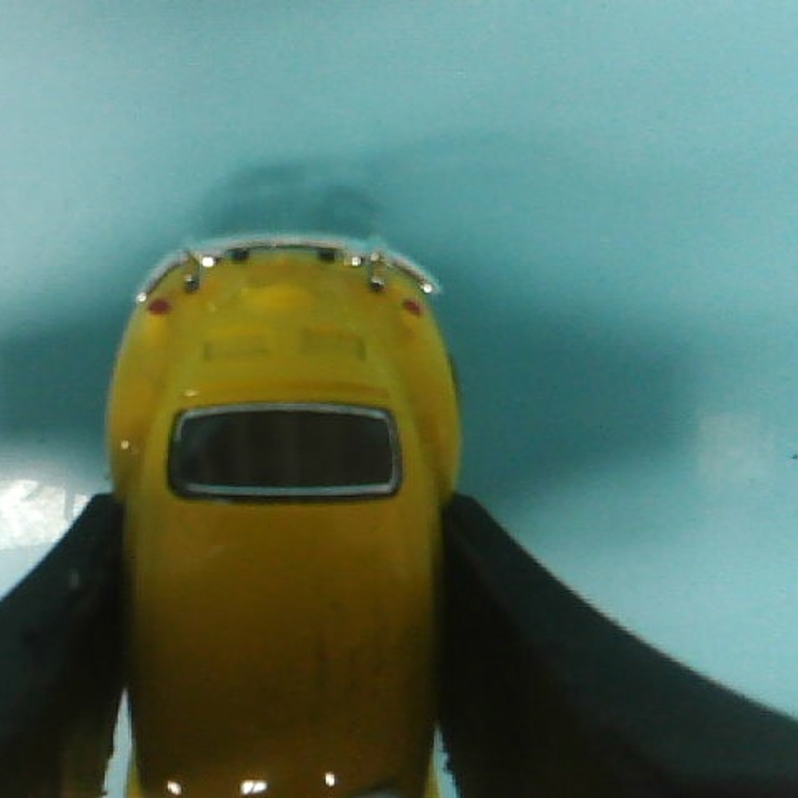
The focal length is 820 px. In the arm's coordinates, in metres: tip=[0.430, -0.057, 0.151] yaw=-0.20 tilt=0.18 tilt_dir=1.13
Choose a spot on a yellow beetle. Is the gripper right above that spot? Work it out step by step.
Yellow beetle: pixel (281, 551)
Where the gripper would land: (279, 598)
Gap right in the image ≈ -0.002 m
Gap up in the image ≈ 0.018 m
Image right, in the arm's axes = (cos(yaw), sin(yaw)) = (cos(-0.20), sin(-0.20)) = (0.980, -0.199)
Image up, in the arm's axes = (-sin(yaw), cos(yaw)) = (0.199, 0.980)
Move = gap right × image right + gap up × image up = -0.002 × (0.980, -0.199) + 0.018 × (0.199, 0.980) = (0.002, 0.018) m
Target = tip + move = (0.430, -0.057) + (0.002, 0.018) = (0.432, -0.039) m
Distance to move = √(0.002² + 0.018²) = 0.018 m
Lined up (within 0.02 m)? 0.018 < 0.02, so yes
